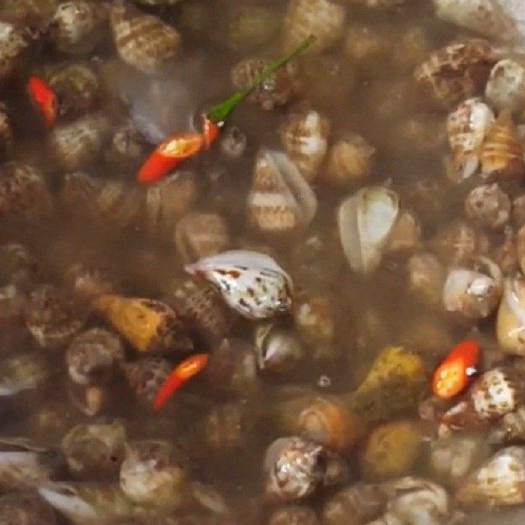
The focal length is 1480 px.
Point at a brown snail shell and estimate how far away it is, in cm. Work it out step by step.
Pixel: (145, 323)
Opposite edges: (94, 300), (191, 346)
Apparent size = sqrt((191 - 94)^2 + (346 - 300)^2) = 107 px
True size ≈ 3.6 cm
Depth = focal length * true size / apparent size = 1480 * 3.6 / 107 = 49.8 cm
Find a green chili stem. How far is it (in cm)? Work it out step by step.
Pixel: (263, 76)
Opposite edges: (210, 120), (314, 37)
Apparent size = sqrt((314 - 210)^2 + (120 - 37)^2) = 133 px
True size ≈ 4.9 cm
Depth = focal length * true size / apparent size = 1480 * 4.9 / 133 = 54.5 cm
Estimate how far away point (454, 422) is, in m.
0.48
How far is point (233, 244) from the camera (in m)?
0.52
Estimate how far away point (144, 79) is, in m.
0.56
